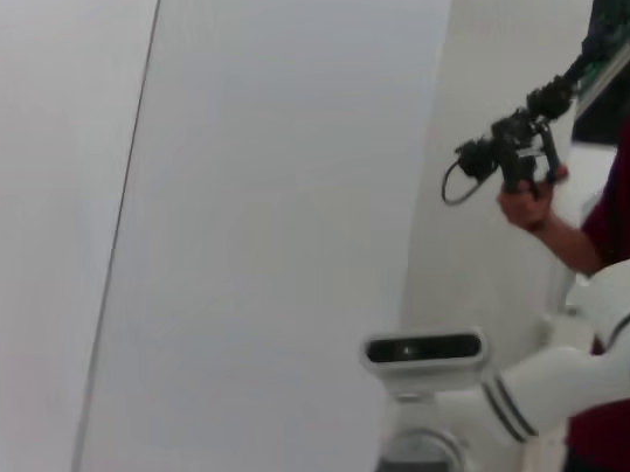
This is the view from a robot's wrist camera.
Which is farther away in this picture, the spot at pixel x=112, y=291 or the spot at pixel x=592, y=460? The spot at pixel x=592, y=460.
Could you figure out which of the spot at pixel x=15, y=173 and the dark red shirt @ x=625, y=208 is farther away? The dark red shirt @ x=625, y=208.
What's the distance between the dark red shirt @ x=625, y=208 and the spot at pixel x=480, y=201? 93.2 centimeters.
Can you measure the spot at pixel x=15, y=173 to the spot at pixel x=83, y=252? 18.5 centimeters.
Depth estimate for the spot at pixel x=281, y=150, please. 96.1 centimeters.
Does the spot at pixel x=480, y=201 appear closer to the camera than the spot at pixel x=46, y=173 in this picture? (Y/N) N.
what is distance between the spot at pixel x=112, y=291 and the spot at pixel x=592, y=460 77.3 centimeters.
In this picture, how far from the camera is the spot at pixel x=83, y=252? 87.0 centimeters.
